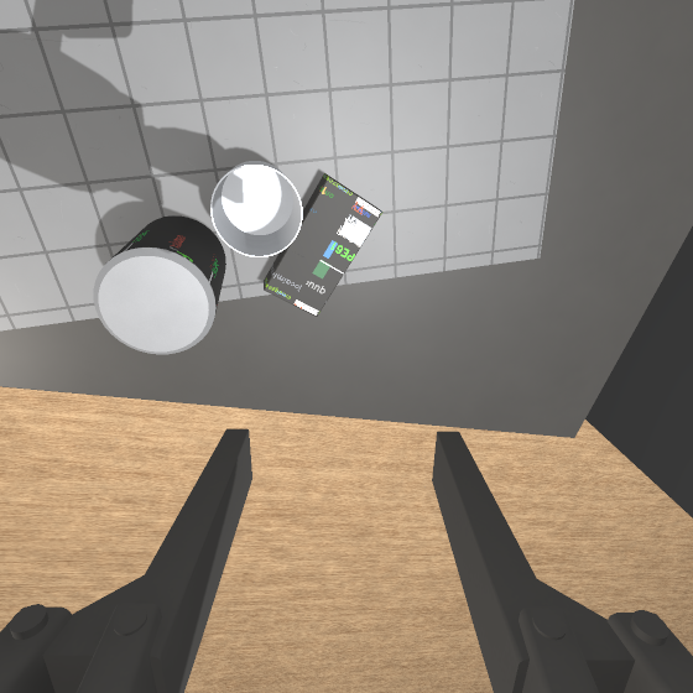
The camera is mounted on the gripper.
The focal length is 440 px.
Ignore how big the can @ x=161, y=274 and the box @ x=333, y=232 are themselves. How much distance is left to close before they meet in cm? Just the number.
3.4

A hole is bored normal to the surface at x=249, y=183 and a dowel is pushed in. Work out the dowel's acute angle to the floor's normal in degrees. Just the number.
0

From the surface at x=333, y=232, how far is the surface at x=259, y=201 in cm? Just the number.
6.7

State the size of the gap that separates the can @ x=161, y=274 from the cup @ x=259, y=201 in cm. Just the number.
1.4

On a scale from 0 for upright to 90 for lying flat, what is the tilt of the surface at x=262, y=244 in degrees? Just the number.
2

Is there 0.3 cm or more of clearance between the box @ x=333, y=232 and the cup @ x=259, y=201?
Yes

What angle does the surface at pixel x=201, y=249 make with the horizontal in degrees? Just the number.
90

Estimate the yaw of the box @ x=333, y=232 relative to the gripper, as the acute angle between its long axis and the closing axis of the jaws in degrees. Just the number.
58

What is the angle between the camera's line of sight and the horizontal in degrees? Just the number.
61

